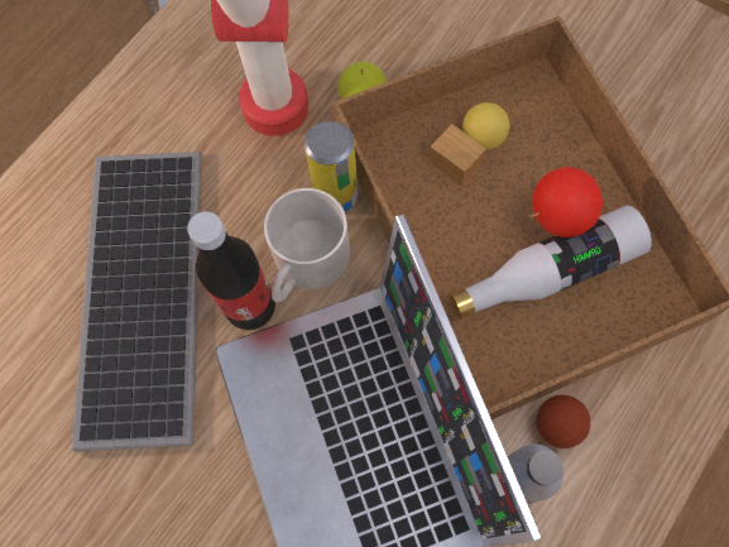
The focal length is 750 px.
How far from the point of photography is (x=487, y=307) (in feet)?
2.74

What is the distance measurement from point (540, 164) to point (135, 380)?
543mm

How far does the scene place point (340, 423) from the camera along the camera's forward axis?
2.680 ft

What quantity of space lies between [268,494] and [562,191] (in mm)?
447

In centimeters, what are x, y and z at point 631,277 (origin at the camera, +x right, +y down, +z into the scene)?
(31.3, 0.4, 87.4)

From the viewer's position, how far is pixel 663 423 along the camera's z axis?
81.9cm

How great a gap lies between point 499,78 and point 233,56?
351mm

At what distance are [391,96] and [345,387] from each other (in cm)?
35.4

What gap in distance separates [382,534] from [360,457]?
8.2 cm

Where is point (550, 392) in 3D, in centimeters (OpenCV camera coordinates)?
(20.5, 13.1, 82.1)

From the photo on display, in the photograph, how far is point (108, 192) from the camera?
91.3cm

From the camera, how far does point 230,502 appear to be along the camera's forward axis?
80.4 cm

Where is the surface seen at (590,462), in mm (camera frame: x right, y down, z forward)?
(246, 206, 807)

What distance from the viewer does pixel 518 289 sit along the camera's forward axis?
0.82m

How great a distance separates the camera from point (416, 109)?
37.70 inches

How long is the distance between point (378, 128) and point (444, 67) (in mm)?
112

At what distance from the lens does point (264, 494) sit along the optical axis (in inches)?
31.25

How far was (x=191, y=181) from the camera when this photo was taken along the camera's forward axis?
3.015ft
